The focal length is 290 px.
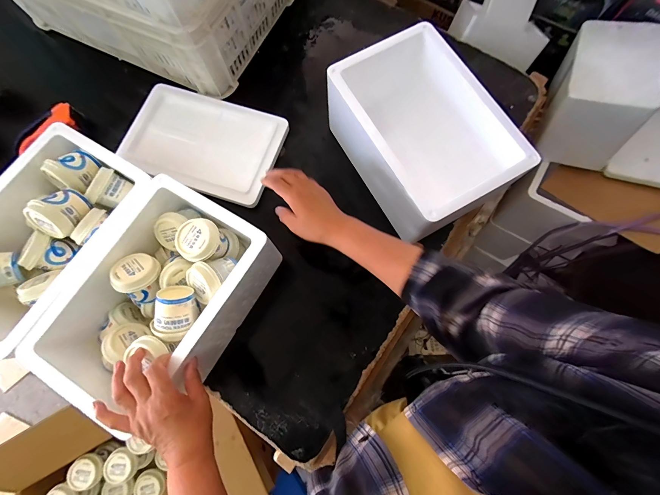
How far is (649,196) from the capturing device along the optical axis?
71.1 cm

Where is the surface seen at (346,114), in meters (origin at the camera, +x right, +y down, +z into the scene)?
(0.030, -0.242, 0.526)

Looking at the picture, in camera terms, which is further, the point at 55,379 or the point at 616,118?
the point at 616,118

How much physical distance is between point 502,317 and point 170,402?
1.358 feet

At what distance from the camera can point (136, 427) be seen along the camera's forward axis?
1.217 ft

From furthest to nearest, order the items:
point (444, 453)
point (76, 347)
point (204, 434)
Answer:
point (76, 347) → point (204, 434) → point (444, 453)

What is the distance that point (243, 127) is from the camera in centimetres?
64.7

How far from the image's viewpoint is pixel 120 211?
48.0 centimetres

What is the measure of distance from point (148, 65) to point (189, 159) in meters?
0.285

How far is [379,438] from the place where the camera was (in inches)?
11.32

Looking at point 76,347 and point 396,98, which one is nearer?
point 76,347

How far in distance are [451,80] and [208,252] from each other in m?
0.524

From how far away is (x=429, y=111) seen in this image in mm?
572

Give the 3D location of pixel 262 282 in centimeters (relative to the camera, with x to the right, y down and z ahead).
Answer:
(-12.5, 6.4, 53.6)

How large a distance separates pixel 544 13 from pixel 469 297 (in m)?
0.882

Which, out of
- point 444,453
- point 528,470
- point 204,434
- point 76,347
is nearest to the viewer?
point 528,470

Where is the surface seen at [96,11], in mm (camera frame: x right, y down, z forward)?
(-461, -467, 571)

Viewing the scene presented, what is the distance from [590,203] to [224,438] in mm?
1116

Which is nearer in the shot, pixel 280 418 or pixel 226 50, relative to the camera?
pixel 280 418

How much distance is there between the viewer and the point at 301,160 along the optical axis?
661mm

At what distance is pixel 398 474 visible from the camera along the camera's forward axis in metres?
0.248

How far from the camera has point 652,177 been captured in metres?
0.680

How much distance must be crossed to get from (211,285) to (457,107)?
1.733 ft
